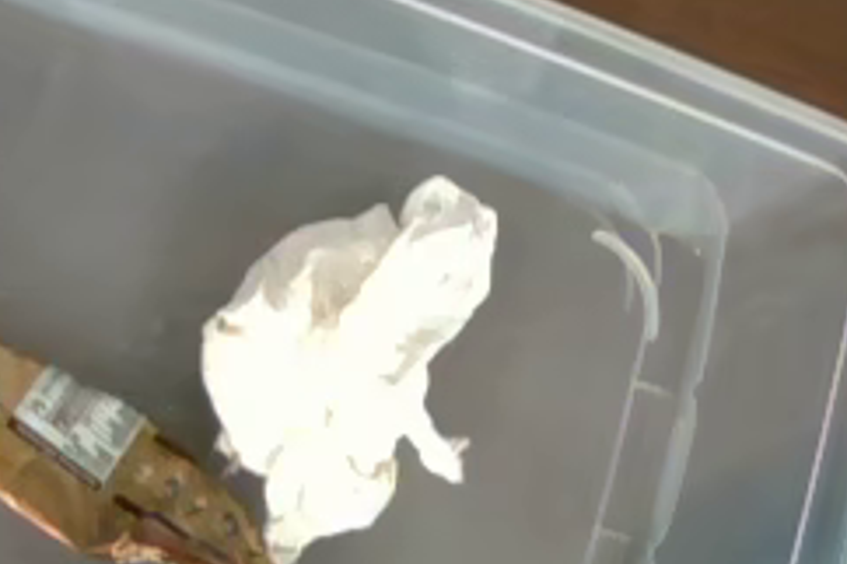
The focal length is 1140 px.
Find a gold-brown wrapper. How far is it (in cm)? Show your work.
Location: (50, 443)
Edge pixels: (26, 518), (108, 395)
Size in the image = √((108 - 26)² + (518 - 395)²) = 148 px
Physical size ≈ 3.8 cm
Depth = focal length · physical size / size in the image = 1140 · 3.8 / 148 = 29.3 cm
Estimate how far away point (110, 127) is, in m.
0.33
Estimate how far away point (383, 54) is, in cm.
32.8
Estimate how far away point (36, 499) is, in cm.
29.4
